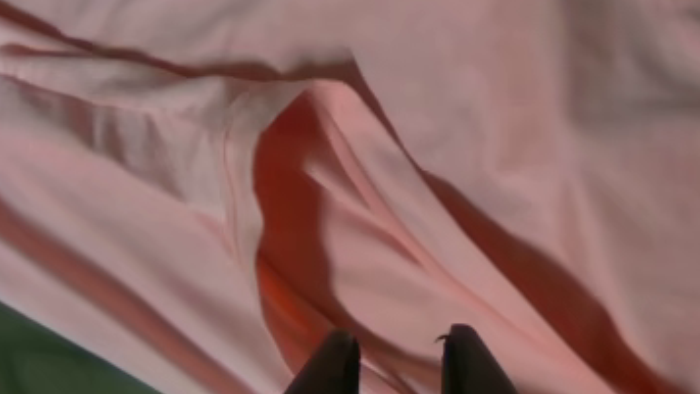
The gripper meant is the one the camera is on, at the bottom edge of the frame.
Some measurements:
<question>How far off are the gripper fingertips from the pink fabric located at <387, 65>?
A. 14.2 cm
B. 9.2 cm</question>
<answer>A</answer>
